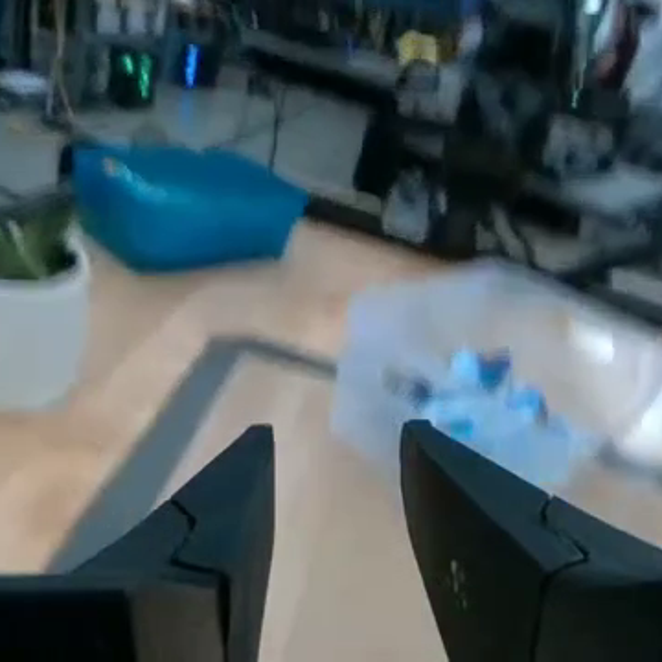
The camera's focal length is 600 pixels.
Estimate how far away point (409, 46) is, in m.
0.504
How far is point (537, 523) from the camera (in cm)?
6.8
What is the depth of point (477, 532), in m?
0.074
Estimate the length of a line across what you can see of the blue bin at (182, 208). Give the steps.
Actual span ≈ 20.0 cm
Opposite edges: (79, 208), (304, 208)
Apparent span = 304 - 79 = 225 px
